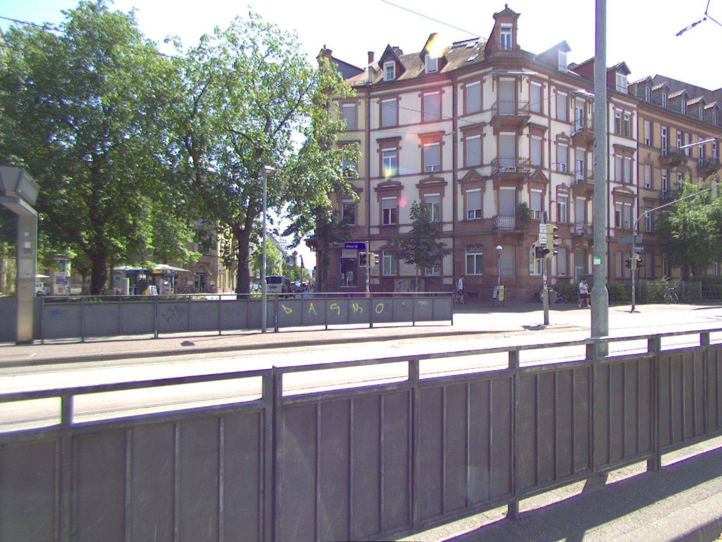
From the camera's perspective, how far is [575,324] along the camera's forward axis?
1427 cm

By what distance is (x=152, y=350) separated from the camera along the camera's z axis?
8762 millimetres

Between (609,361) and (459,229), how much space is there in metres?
23.9

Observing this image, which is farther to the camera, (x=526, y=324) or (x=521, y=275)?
(x=521, y=275)

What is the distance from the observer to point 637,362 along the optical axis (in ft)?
25.7

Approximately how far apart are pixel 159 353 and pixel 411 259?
25.6m

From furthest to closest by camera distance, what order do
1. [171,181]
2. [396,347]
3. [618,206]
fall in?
[618,206] → [171,181] → [396,347]

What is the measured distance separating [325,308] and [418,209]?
17.1 meters

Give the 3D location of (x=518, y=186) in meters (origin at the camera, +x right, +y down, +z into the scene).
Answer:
(10.73, -5.52, 29.82)

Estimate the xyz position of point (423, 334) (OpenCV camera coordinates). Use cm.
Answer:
(165, 158, 1155)

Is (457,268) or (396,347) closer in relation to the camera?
(396,347)

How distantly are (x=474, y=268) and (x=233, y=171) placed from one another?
17.4 metres

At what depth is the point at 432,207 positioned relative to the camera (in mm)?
33056

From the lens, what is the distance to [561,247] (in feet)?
106

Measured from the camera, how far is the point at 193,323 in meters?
10.9

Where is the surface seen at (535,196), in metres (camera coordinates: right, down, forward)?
(12.35, -5.06, 30.86)

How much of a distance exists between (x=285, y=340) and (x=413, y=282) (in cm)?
1964

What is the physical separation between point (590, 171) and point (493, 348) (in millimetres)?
6677

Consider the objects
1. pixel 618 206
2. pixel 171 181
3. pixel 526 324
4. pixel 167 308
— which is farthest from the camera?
pixel 618 206

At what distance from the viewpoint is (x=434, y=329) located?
1184cm

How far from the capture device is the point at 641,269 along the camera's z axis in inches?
1444

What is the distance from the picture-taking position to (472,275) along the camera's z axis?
30.6 meters

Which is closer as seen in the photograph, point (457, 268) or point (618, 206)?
point (457, 268)
